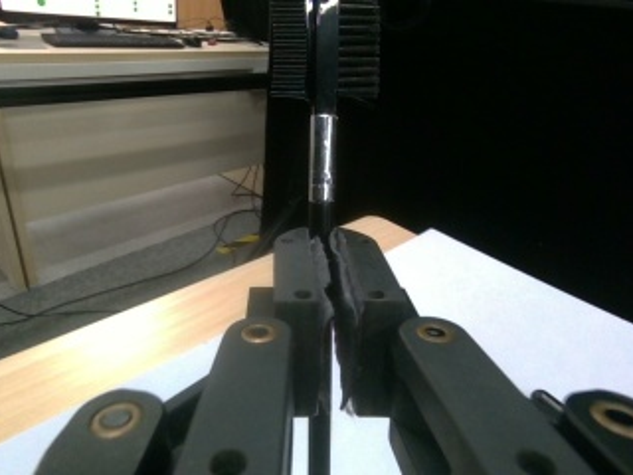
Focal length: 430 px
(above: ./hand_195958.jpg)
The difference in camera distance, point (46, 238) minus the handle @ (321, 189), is 53.4 in.
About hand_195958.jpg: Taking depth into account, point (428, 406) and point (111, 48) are 59.2 in apart.
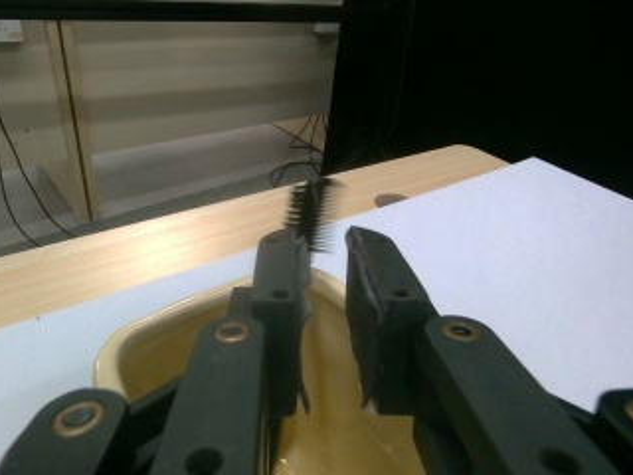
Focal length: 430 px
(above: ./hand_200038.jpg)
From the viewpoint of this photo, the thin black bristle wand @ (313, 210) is 5.2 in away.
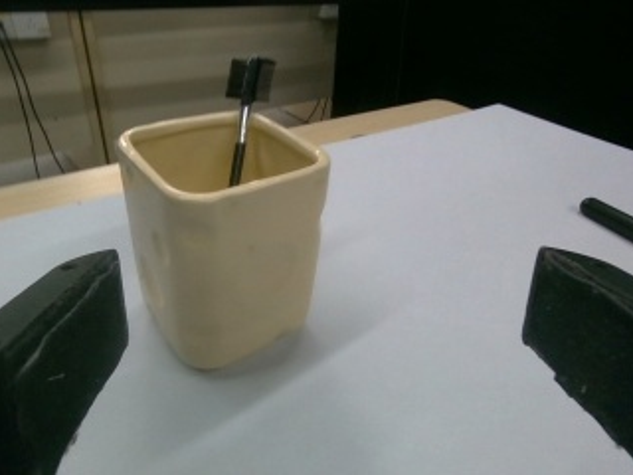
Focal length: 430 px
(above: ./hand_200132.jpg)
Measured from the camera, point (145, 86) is 54.7 in away.
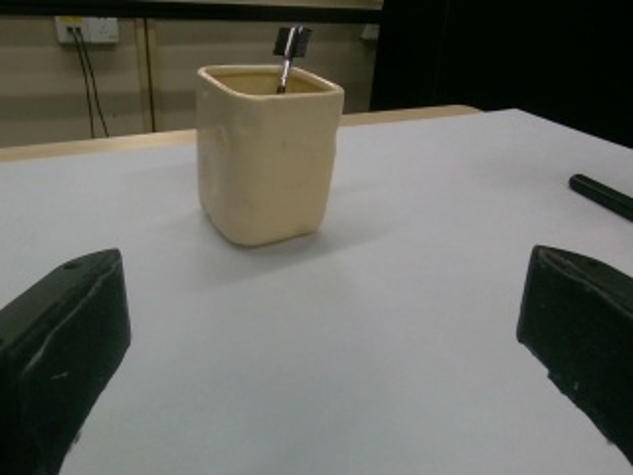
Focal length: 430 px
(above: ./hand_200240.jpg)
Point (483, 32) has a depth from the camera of 52.6 in.
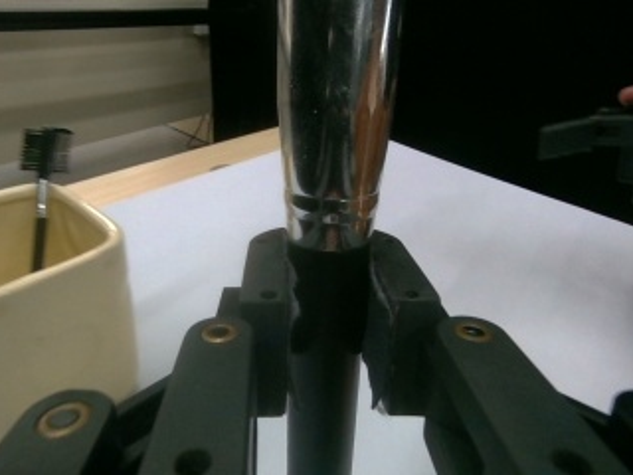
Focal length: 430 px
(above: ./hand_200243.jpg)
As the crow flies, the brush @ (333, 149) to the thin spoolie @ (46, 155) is 8.1 in.
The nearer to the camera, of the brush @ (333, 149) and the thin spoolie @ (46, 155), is the brush.
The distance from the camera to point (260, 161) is 21.5 in.
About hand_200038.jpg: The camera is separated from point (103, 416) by 2.1 in.
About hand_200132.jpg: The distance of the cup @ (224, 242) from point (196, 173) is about 3.1 in.
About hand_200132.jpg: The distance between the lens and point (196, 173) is 9.3 in.
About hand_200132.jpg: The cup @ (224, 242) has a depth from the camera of 6.9 in.
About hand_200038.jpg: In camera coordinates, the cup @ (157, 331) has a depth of 4.7 in.
